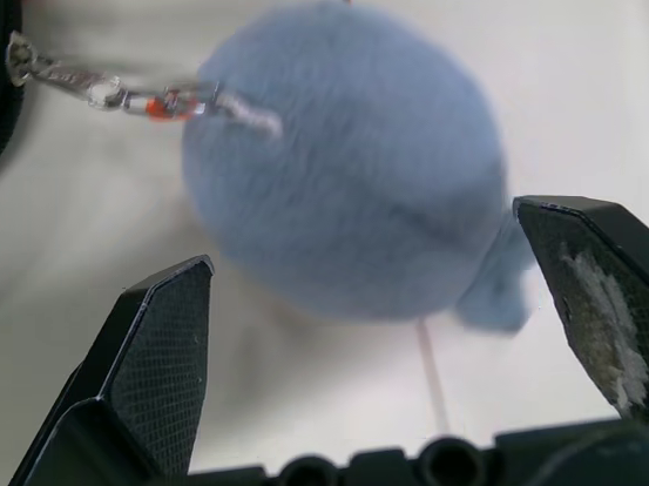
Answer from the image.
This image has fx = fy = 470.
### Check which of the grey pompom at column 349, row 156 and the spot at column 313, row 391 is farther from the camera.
The spot at column 313, row 391 lies farther out.

